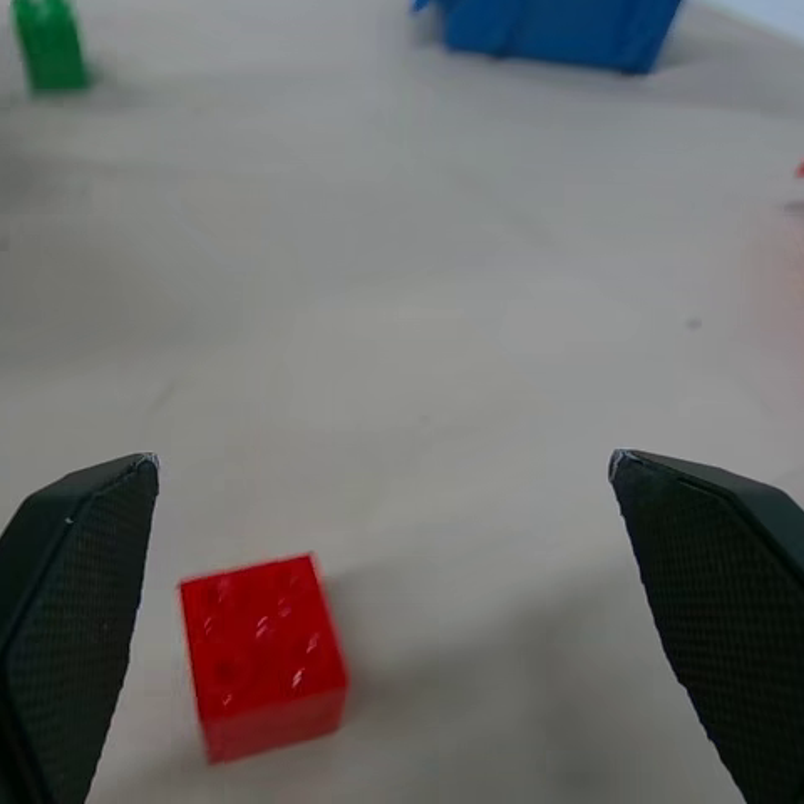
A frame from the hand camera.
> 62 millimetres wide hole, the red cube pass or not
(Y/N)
Y.
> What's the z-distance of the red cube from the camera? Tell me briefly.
Looking through the camera, the red cube is about 127 millimetres away.
